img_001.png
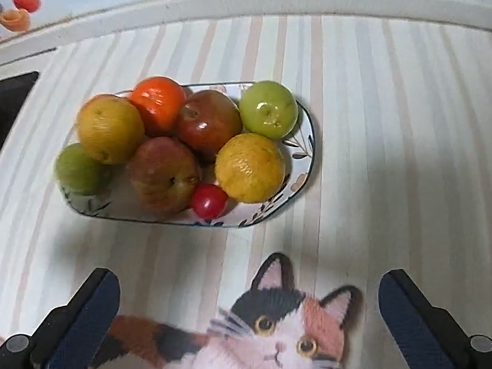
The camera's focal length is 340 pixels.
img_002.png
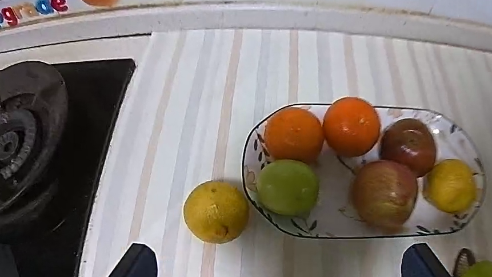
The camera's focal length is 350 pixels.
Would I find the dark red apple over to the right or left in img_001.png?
left
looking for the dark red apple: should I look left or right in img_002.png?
right
